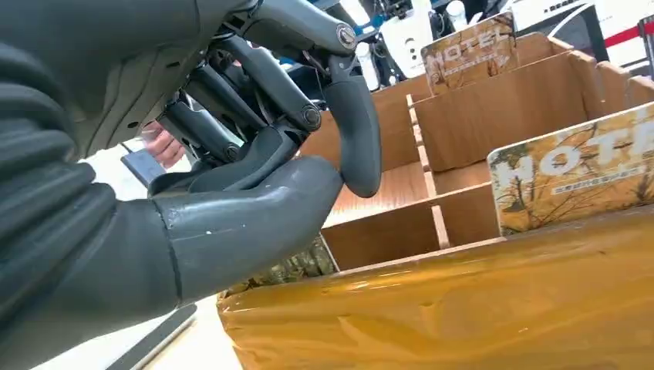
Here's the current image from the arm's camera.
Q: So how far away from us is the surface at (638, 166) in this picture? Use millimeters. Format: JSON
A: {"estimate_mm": 89}
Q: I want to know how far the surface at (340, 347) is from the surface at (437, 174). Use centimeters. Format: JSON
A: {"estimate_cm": 13.6}
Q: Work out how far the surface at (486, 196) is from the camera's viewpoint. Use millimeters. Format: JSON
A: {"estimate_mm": 133}
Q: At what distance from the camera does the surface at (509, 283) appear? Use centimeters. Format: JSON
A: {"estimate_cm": 10.8}
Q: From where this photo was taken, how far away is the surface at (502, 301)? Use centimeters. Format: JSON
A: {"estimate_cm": 11.0}
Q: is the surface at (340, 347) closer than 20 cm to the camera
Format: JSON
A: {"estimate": true}
